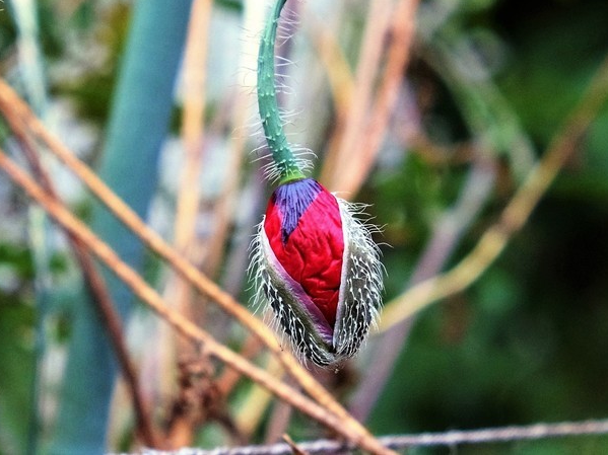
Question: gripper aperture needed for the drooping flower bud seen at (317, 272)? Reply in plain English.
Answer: Maybe 1.4 centimeters.

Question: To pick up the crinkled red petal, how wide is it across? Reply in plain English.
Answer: Close to 0.7 centimeters.

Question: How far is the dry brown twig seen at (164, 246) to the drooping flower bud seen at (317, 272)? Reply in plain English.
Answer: 6.2 centimeters

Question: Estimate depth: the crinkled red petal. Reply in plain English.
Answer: Somewhere near 14.7 centimeters.

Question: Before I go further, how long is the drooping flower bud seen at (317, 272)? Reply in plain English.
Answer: 2.0 centimeters, roughly.

